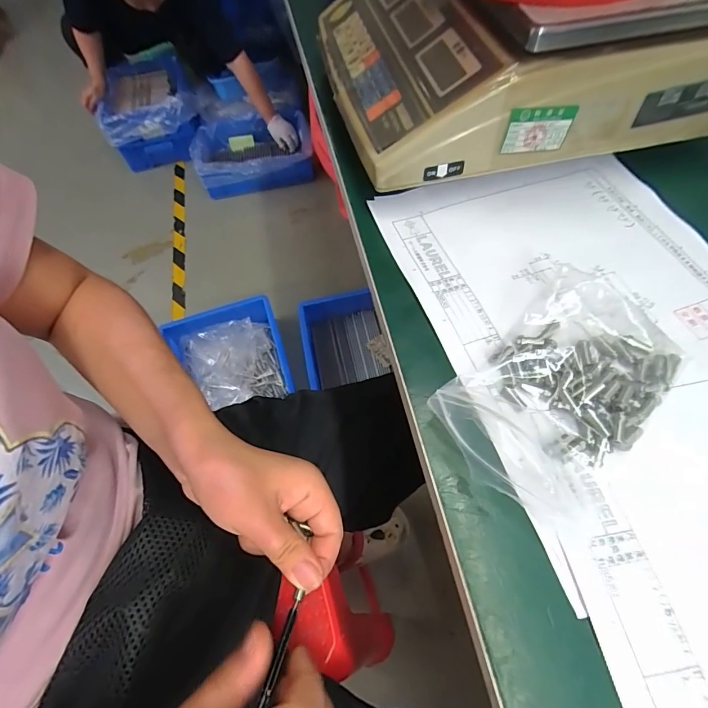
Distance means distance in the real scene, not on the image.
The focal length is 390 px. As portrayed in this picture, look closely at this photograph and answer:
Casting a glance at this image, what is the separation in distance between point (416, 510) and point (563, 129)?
73.7 centimetres

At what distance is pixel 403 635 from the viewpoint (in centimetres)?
75.2

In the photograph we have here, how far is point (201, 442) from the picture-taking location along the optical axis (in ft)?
0.76

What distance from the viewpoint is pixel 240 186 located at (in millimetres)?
1308

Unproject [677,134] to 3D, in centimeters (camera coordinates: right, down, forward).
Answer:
(24.4, -16.5, 29.6)

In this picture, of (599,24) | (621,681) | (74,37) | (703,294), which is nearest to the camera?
(621,681)

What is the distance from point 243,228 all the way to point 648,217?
1268 millimetres

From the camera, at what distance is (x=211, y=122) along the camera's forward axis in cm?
130.3

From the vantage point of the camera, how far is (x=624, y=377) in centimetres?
22.9

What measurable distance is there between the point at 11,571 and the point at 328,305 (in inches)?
35.93

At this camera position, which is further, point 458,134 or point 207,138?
point 207,138

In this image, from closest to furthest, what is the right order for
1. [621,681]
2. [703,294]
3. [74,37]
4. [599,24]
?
[621,681] → [599,24] → [703,294] → [74,37]

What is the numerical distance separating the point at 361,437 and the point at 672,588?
1.172 ft

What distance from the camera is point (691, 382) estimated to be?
22.8 cm

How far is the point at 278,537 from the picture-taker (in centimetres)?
21.9

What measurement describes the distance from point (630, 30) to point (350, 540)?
2.167 feet

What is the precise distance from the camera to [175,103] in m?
1.21

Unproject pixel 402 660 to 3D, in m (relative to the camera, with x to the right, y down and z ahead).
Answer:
(0.090, 0.567, 0.727)

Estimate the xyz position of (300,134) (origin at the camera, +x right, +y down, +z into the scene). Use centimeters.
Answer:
(-17.7, -73.1, 131.2)

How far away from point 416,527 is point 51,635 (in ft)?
2.24

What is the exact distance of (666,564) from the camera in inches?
7.23

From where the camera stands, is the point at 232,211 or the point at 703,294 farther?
the point at 232,211

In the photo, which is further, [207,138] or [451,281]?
[207,138]
